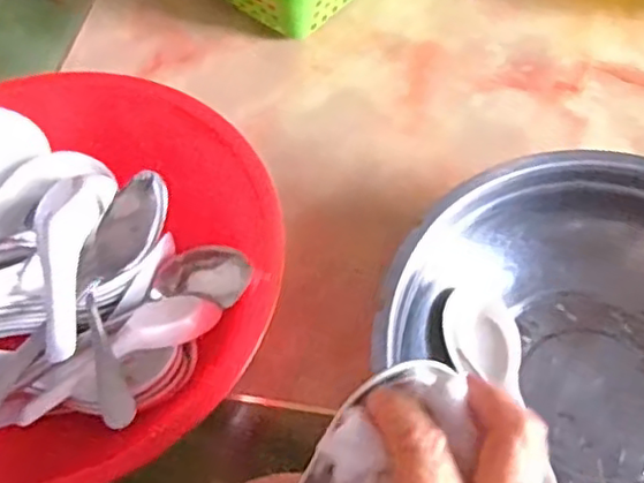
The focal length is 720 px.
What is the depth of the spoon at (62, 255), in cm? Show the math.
Edges: (95, 174), (47, 360)
Real size across the line of sight ≈ 10.5 cm
Size in the image = √((95 − 47)² + (360 − 174)²) = 192 px
Distance = focal length × real size ÷ size in the image = 720 × 10.5 ÷ 192 = 39.4 cm
